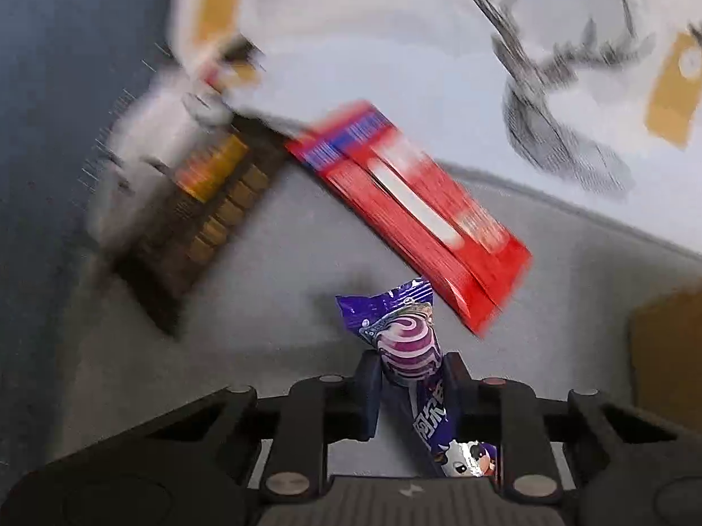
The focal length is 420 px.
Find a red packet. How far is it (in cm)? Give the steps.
Position in the image: (470, 258)
Edge pixels: (325, 118), (507, 297)
Size in the image = √((507 − 325)² + (297 − 118)²) = 255 px
Physical size ≈ 14.8 cm
Distance from the camera = focal length × physical size / size in the image = 420 × 14.8 / 255 = 24.4 cm
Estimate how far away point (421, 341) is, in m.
0.130
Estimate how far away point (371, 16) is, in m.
0.284
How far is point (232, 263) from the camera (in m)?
0.194
